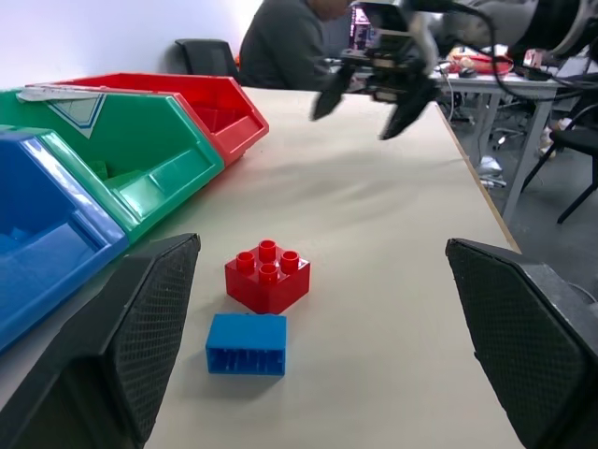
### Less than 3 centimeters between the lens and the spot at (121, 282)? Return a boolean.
false

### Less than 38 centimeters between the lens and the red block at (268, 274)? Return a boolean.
true

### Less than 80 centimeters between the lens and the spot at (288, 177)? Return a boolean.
true

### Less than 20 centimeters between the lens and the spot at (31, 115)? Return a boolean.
false

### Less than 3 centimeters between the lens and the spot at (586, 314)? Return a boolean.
false

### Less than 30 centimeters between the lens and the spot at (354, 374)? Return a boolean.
true

